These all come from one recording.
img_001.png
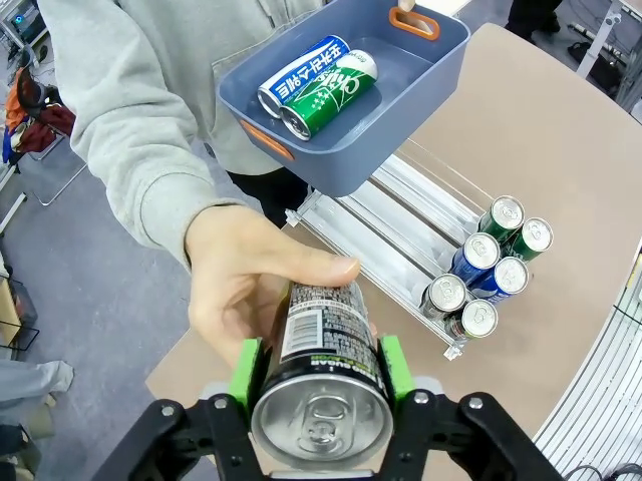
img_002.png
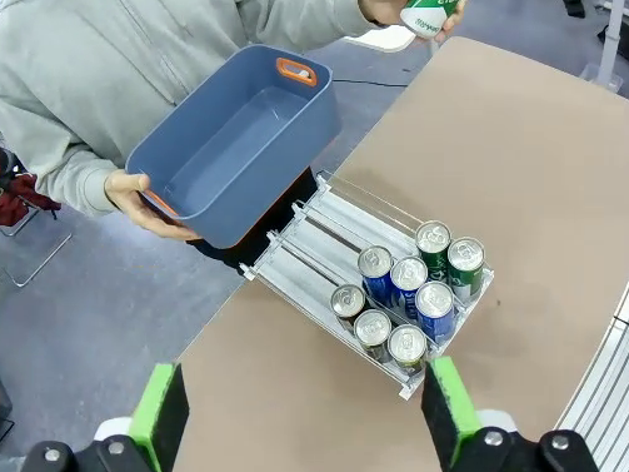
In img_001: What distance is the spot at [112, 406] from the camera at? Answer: around 143.7cm
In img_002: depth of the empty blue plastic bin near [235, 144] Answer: around 73.4cm
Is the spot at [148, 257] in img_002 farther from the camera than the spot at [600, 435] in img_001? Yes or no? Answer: yes
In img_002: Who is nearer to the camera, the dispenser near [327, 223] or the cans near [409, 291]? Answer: the cans
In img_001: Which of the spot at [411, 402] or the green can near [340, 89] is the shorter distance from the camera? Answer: the spot at [411, 402]
